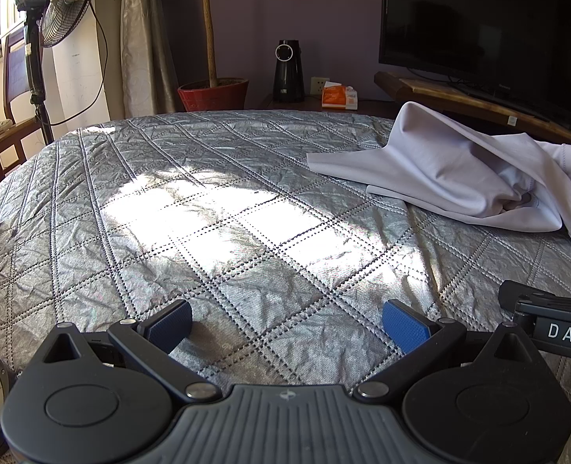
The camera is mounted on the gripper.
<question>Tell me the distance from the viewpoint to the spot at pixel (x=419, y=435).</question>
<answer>The distance between the lens and the spot at pixel (x=419, y=435) is 1.6 inches.</answer>
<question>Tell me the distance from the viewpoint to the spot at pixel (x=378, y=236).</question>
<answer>The distance between the lens and the spot at pixel (x=378, y=236) is 7.9 inches.</answer>
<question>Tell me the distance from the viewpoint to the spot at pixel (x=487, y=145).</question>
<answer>The distance between the lens and the spot at pixel (x=487, y=145) is 8.0 inches.</answer>
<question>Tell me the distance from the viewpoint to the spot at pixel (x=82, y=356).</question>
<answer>The distance between the lens and the spot at pixel (x=82, y=356) is 2.5 inches.</answer>
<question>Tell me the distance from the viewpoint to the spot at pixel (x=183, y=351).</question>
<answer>The distance between the lens and the spot at pixel (x=183, y=351) is 5.1 inches.</answer>
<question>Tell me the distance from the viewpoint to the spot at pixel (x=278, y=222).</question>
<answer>The distance between the lens and the spot at pixel (x=278, y=222) is 8.4 inches.</answer>
